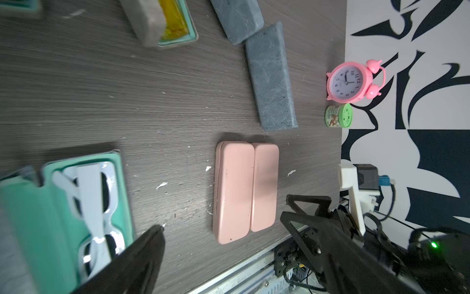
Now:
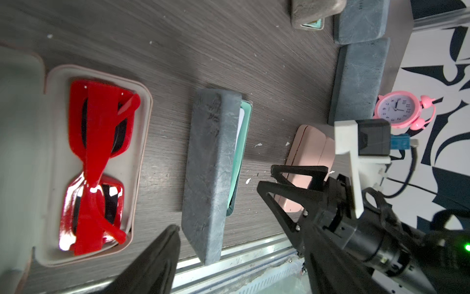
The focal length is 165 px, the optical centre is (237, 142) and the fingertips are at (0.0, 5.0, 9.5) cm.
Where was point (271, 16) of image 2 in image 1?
[117, 48]
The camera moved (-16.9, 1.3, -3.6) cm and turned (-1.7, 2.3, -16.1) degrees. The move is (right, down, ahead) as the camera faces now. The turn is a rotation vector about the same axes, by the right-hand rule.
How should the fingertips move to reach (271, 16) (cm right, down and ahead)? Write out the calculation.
Same point in image 1: (117, 48)
Lens distortion: small
With the camera's turn undone = (117, 48) rotated by (1.7, -2.3, 16.1) degrees = (137, 6)
Parallax in x = 137 − 271 = -134 px
Pixels from centre = 137 − 237 = -100 px
Depth = (focal length × move right − pixels from centre × move ahead) / parallax = (165 × (-16.9) − (-100) × (-3.6)) / (-134) = (-2788.5 − 360) / (-134) = -3148.5 / (-134) = 23.5 cm
Right of the camera ≈ 4.9 cm
Down from the camera ≈ -16.9 cm
Offset = (right, down, depth) − fingertips = (4.9, -16.9, 23.5) − (0.0, 5.0, 9.5) = (4.9, -21.9, 14.0) cm
Would the fingertips close on that exact spot? no
